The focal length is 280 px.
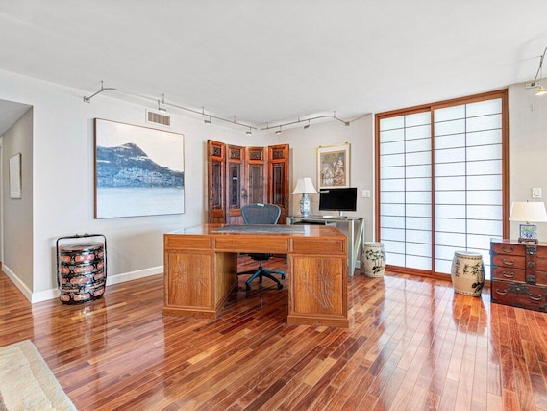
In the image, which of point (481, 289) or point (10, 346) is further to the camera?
point (481, 289)

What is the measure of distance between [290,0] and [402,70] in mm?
1682

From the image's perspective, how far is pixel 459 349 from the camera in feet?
7.15

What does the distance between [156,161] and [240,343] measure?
9.69 ft

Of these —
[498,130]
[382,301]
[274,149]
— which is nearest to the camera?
[382,301]

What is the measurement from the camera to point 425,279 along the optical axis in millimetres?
4071

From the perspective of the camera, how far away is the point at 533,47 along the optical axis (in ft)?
8.62

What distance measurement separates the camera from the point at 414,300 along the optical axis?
10.5 ft

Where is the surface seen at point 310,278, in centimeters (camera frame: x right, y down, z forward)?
(33, 66, 252)

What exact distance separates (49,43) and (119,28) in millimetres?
736

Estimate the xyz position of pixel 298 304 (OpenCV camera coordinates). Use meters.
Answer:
(0.23, 0.91, 2.57)

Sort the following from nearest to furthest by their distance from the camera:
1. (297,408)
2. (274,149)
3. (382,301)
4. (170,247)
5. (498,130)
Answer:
(297,408), (170,247), (382,301), (498,130), (274,149)

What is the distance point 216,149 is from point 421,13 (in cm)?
345

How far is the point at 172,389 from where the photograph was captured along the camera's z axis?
1.67 metres

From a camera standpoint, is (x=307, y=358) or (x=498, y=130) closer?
(x=307, y=358)

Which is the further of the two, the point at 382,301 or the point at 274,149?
the point at 274,149

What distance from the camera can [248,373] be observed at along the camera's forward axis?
1.84m

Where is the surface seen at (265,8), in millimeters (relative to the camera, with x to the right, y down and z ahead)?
(-57, -1393, 1971)

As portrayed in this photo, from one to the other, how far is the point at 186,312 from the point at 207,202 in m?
2.41

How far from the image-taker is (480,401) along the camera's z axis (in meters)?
1.63

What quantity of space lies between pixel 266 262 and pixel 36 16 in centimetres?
419

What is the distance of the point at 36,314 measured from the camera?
107 inches

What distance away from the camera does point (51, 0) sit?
182cm
